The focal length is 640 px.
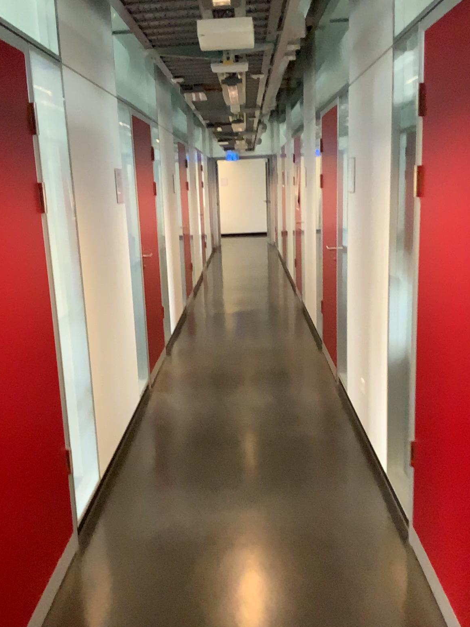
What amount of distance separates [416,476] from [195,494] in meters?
1.20

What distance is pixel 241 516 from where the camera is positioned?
3.13m

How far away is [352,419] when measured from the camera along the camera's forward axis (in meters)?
4.34

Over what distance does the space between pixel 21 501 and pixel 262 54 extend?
2676mm

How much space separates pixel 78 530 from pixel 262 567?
890 mm

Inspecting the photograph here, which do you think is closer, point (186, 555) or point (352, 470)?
point (186, 555)

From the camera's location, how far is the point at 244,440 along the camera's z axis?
402 cm

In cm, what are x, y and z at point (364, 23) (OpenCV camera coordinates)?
(63, -140, 313)

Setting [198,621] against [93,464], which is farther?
[93,464]

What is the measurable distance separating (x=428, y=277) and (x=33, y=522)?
1717 millimetres

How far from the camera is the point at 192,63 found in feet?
12.9

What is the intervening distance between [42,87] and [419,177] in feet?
5.38

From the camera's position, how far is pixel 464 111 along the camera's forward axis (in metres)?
1.96

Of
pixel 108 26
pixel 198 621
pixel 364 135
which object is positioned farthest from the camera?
pixel 108 26

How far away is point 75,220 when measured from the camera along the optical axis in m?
3.19

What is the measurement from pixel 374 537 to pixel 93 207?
218 centimetres

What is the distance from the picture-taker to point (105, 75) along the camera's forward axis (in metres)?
3.77

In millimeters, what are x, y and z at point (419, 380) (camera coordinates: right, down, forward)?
(749, 271, 2615)

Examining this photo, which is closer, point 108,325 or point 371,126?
point 371,126

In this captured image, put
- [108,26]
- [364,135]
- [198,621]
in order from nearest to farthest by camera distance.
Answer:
1. [198,621]
2. [364,135]
3. [108,26]

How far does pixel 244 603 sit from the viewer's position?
2464mm

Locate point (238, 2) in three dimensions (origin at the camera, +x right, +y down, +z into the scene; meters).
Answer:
(0.01, -1.23, 2.54)

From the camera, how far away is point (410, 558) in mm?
2693
